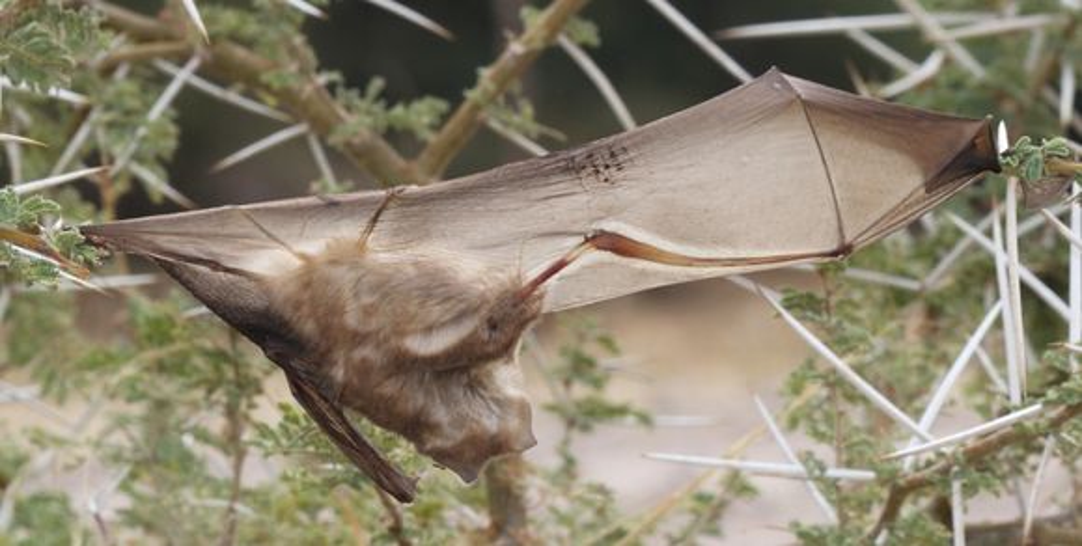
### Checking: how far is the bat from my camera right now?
approximately 55.3 cm

